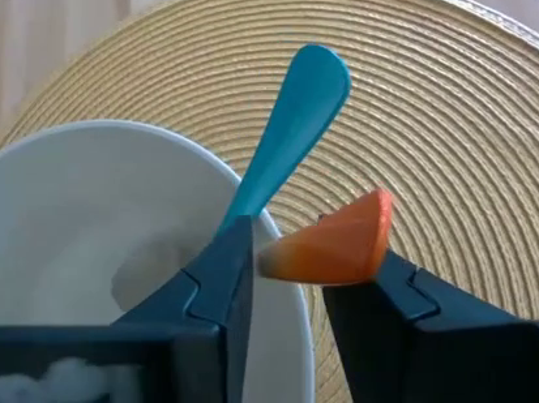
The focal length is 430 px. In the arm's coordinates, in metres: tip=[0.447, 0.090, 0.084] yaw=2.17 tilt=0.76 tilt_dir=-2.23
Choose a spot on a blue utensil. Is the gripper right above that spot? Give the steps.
Blue utensil: pixel (287, 129)
Where the gripper would land: (295, 237)
Error right in the image: about -0.001 m
Error up in the image: about 0.029 m
Image right, in the arm's axes = (cos(yaw), sin(yaw)) = (cos(2.17), sin(2.17)) = (-0.564, 0.826)
Image up, in the arm's axes = (-sin(yaw), cos(yaw)) = (-0.826, -0.564)
Move = error right * image right + error up * image up = -0.001 * (-0.564, 0.826) + 0.029 * (-0.826, -0.564) = (-0.023, -0.017) m
New position = tip + move = (0.447, 0.090) + (-0.023, -0.017) = (0.424, 0.073) m
Length of the move = sqrt((-0.023)^2 + (-0.017)^2) = 0.029 m
Lined up (within 0.02 m)? 0.029 >= 0.02, so no
